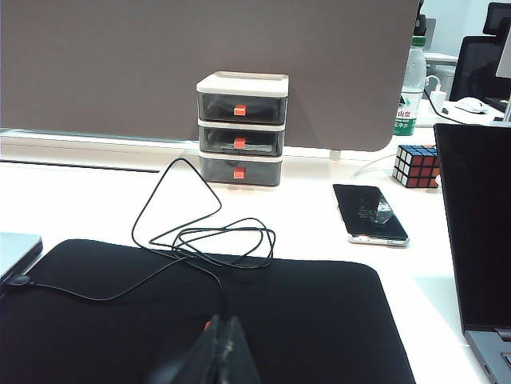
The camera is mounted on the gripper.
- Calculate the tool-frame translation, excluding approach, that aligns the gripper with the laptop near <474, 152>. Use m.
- Go 0.199 metres right and 0.062 metres down.
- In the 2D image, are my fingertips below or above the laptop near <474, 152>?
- In the 2D image, the fingertips are below the laptop near <474, 152>.
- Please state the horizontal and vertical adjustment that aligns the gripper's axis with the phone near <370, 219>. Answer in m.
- Move the gripper 0.148 metres right and 0.204 metres down.
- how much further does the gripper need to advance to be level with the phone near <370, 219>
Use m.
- About 0.334 metres along the axis.
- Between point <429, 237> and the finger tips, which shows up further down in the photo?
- The finger tips are further down in the photo.
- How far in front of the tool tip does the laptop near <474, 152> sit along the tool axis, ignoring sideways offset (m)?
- The laptop near <474, 152> is 0.244 metres ahead.
